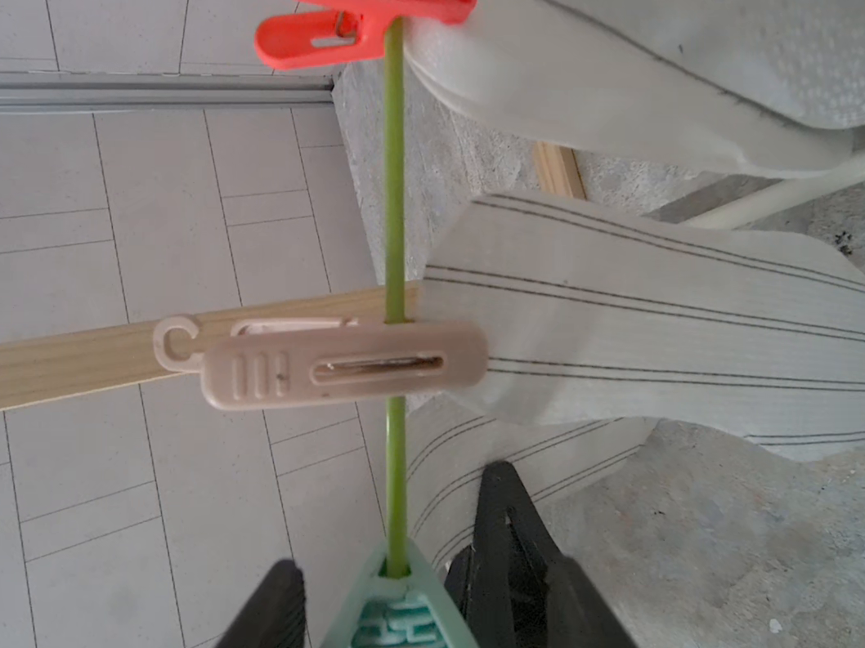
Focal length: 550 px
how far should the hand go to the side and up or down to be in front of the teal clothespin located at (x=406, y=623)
2 mm to the left; 10 mm down
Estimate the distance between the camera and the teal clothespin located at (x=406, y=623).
around 99 mm
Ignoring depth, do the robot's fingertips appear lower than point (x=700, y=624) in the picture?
no
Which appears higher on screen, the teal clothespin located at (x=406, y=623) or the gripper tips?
the gripper tips
